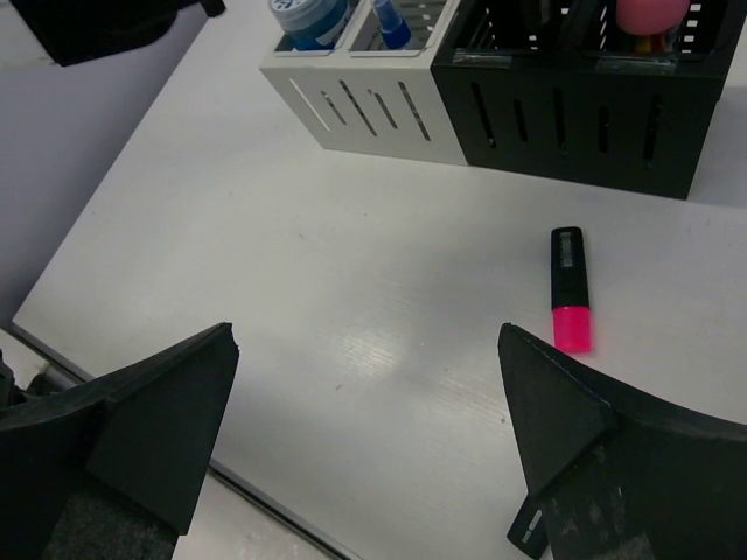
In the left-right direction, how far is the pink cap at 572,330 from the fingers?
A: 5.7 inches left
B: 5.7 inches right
B
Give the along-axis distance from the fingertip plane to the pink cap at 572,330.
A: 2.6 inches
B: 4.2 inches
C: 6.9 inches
B
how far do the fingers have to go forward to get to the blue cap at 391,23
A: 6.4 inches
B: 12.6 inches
B
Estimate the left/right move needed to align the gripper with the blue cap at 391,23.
0.4 inches right
